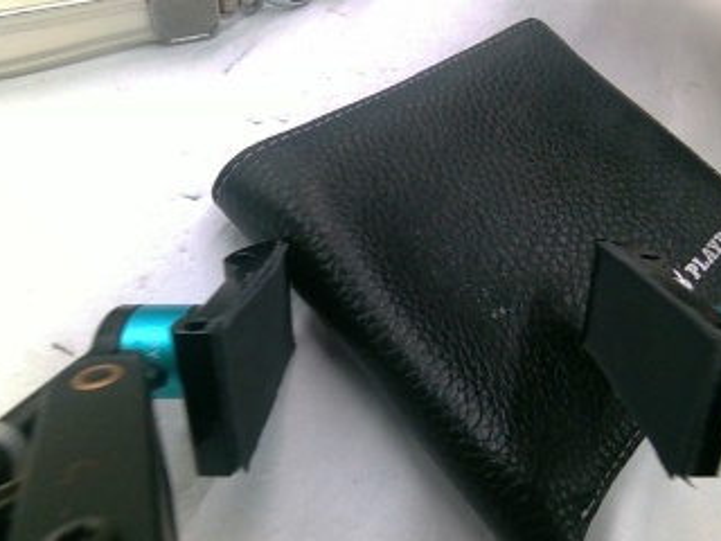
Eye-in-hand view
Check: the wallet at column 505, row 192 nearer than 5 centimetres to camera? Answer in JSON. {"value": false}
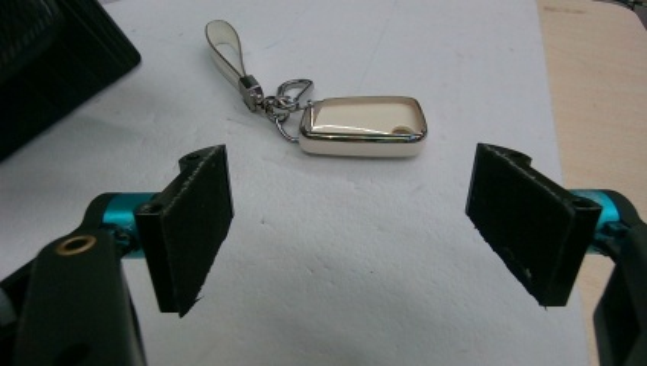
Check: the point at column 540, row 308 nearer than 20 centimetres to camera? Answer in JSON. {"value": true}
